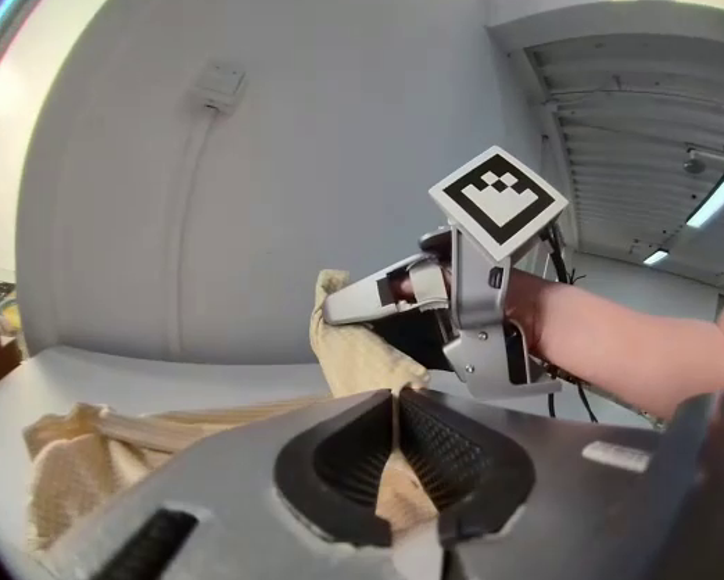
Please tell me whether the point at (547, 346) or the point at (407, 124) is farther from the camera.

point at (407, 124)

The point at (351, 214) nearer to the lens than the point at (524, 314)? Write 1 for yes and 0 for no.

0

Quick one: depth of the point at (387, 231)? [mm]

539

